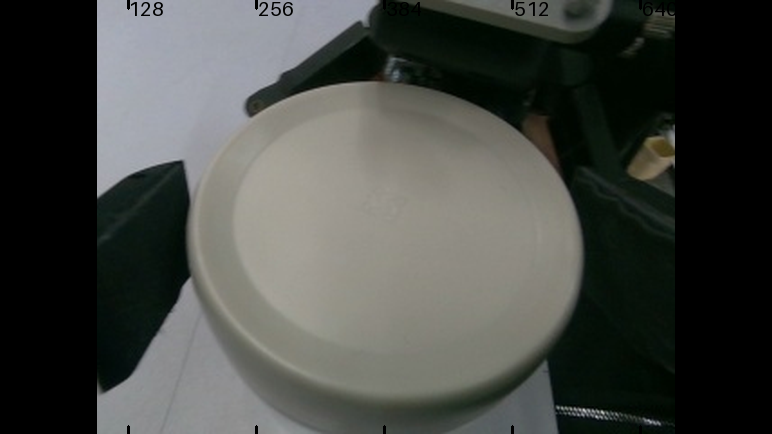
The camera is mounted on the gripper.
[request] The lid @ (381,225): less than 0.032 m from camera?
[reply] No.
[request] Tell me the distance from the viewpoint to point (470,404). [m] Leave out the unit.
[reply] 0.061
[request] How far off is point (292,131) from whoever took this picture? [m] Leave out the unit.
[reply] 0.088
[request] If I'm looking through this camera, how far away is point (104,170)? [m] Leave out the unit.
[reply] 0.264
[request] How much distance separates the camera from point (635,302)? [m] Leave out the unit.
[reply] 0.077
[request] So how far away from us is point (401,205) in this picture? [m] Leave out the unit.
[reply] 0.080
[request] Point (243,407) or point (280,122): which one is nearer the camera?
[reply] point (280,122)
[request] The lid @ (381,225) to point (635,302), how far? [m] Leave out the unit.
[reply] 0.050
